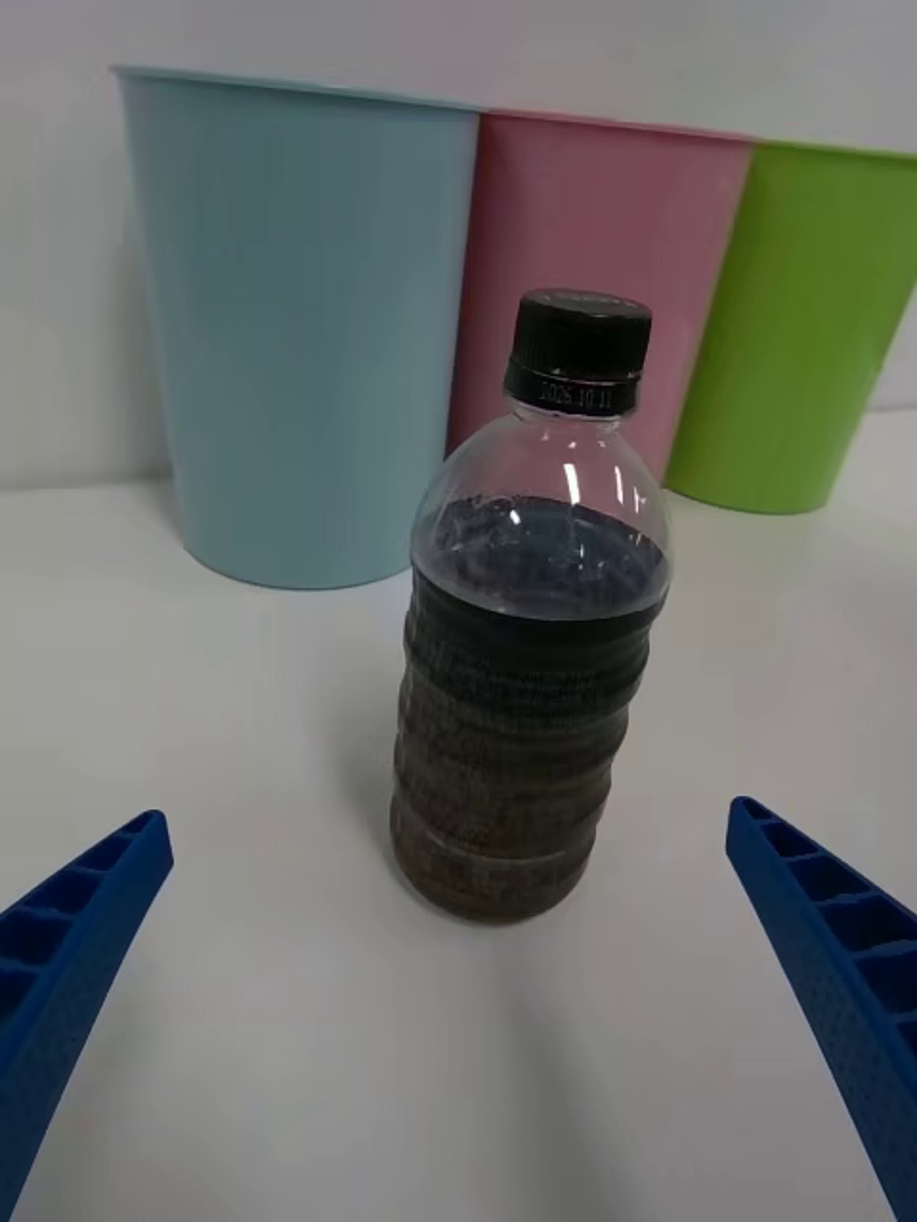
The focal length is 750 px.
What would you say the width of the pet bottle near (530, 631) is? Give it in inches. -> about 2.5 in
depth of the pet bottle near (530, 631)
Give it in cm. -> about 17.9 cm
